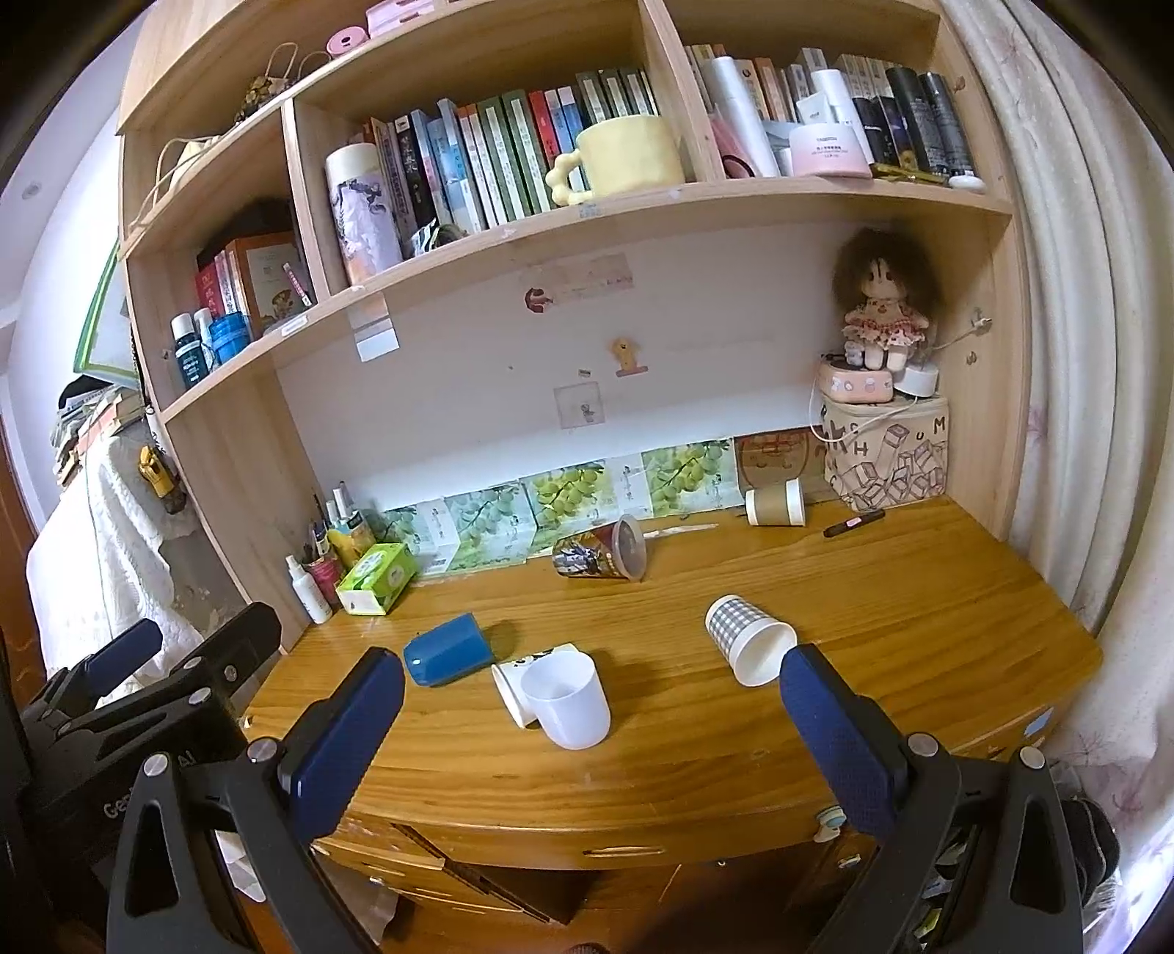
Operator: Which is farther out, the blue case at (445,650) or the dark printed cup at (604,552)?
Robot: The dark printed cup.
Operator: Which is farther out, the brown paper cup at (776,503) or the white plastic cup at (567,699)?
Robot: The brown paper cup.
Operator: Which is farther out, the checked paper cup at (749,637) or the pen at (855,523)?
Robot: The pen.
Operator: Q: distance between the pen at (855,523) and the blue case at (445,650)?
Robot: 57 cm.
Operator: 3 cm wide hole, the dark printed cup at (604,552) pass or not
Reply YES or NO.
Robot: NO.
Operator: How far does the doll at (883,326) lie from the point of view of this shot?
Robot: 50 cm.
